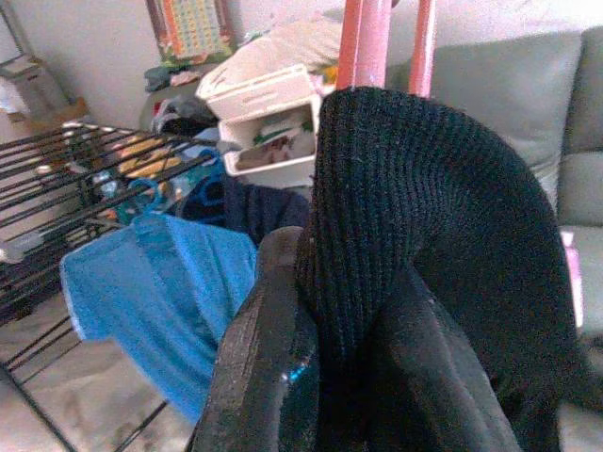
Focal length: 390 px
The point at column 139, row 315 sits 0.848 m from the camera.
Between the point at column 203, row 250 and the point at column 476, row 155, the one that comes first in depth is the point at column 476, row 155.
The z-distance from the camera to the point at column 197, row 200 is 0.957 m.
